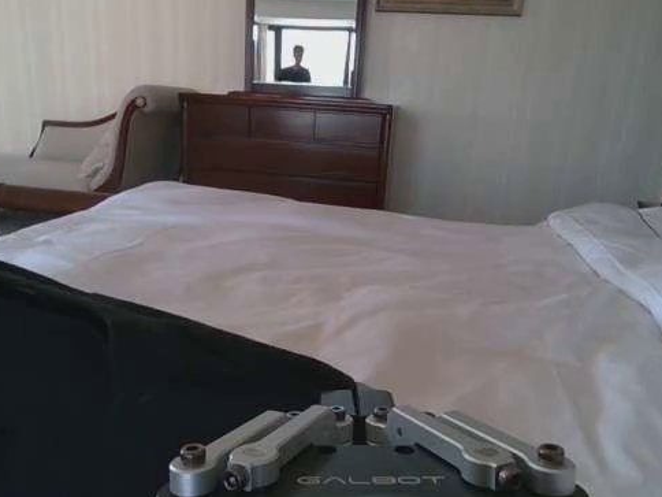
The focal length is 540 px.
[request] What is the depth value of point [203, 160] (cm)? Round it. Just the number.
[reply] 296
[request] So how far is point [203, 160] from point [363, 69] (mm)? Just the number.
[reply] 1069
